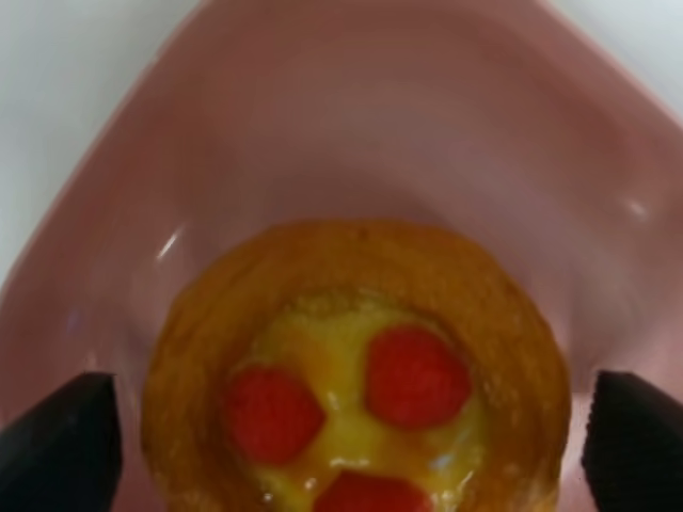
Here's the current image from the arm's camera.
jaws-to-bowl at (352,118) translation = Left 0.2 cm, then up 5.0 cm, then forward 3.7 cm.
